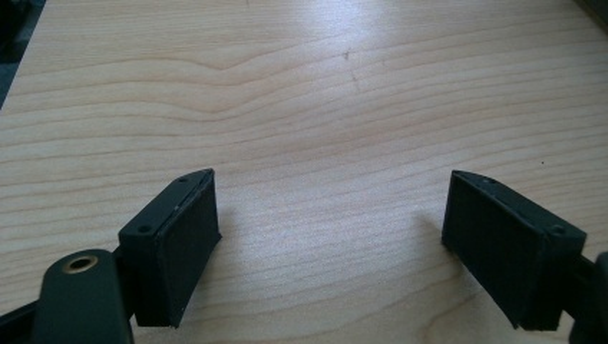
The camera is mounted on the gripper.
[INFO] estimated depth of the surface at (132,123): 0.126 m
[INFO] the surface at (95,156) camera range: 0.118 m
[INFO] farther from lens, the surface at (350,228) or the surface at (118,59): the surface at (118,59)
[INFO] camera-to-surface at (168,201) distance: 0.071 m
